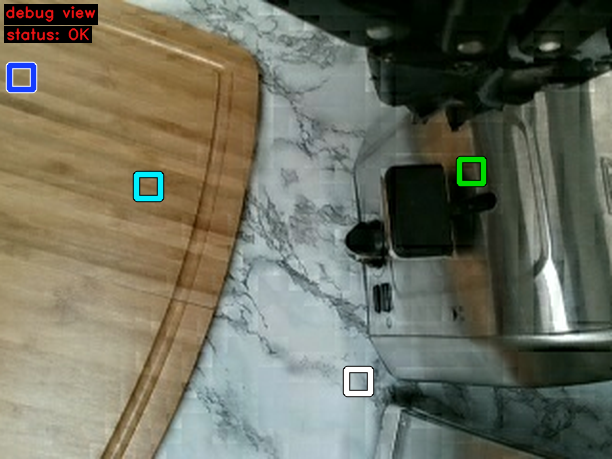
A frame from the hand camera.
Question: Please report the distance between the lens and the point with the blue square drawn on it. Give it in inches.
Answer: about 13.9 in

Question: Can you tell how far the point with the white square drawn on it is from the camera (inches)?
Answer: about 15.1 in

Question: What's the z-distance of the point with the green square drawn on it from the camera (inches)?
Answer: about 9.5 in

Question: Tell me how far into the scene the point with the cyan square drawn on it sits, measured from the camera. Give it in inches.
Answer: about 14.1 in

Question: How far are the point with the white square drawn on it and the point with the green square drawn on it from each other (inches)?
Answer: about 7.5 in

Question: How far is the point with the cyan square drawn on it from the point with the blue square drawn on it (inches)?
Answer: about 3.7 in

